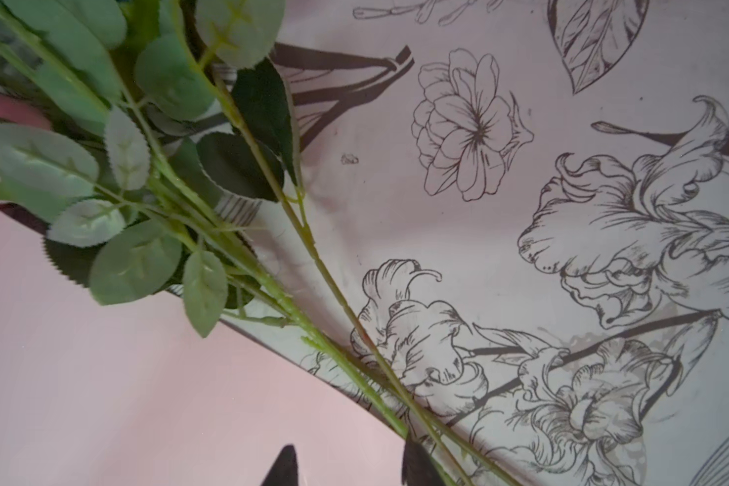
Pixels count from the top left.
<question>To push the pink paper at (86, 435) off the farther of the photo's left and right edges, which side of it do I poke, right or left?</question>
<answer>Left</answer>
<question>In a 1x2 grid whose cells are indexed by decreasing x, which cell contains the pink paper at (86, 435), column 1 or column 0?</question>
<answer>Column 1</answer>
